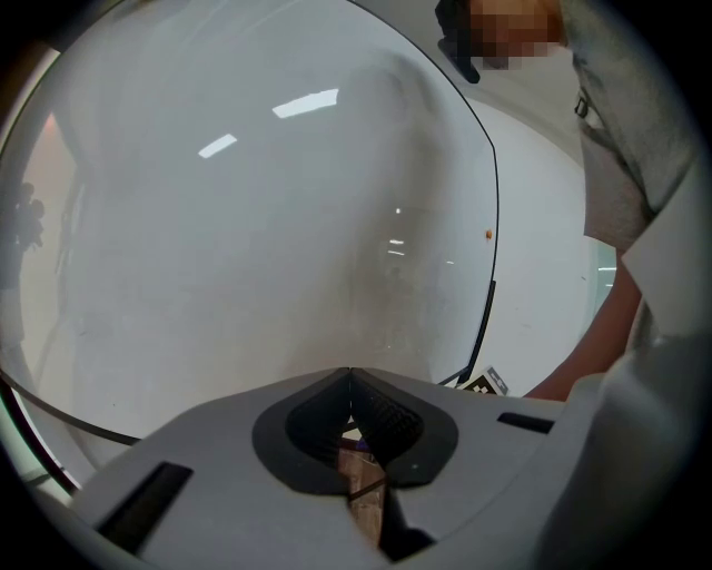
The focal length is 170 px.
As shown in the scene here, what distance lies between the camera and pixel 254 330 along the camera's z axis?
0.14 m

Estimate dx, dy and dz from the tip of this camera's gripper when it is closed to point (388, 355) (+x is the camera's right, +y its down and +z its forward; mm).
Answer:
(43, 55, 133)

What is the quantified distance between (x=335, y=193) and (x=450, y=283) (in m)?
0.28

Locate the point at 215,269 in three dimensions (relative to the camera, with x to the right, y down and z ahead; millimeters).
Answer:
(-115, -13, 114)

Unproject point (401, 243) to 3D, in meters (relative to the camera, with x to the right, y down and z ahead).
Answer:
(0.062, -0.057, 0.220)

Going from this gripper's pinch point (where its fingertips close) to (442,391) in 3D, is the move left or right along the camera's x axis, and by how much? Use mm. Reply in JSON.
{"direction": "right", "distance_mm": 34}

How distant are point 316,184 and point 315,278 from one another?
9.4cm

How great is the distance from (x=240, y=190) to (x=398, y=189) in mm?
187

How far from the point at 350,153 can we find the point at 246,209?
129 mm

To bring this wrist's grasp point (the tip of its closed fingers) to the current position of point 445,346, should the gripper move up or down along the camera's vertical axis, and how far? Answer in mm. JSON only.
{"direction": "down", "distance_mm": 91}

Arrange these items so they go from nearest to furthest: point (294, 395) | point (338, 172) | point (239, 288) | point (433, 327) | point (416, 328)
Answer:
1. point (294, 395)
2. point (239, 288)
3. point (338, 172)
4. point (416, 328)
5. point (433, 327)

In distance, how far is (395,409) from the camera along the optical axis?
6.4cm

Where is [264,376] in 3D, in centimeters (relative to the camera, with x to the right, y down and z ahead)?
(-9.3, 9.4, 14.7)

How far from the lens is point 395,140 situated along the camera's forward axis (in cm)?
19.1

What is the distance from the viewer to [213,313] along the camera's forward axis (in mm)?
117

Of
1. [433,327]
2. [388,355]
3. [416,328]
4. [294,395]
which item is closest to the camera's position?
[294,395]

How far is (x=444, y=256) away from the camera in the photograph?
0.29 m

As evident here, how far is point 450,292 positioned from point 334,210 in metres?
0.28

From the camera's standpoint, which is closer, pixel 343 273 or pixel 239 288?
pixel 239 288

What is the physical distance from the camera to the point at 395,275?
223 millimetres

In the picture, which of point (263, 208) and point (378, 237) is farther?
point (378, 237)

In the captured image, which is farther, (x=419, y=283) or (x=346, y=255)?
(x=419, y=283)

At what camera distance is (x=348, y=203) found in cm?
17.0

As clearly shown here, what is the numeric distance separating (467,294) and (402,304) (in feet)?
0.84

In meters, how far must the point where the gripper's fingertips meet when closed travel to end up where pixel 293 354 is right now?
0.09

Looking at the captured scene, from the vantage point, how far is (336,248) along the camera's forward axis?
0.561 ft

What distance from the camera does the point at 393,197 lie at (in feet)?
0.66
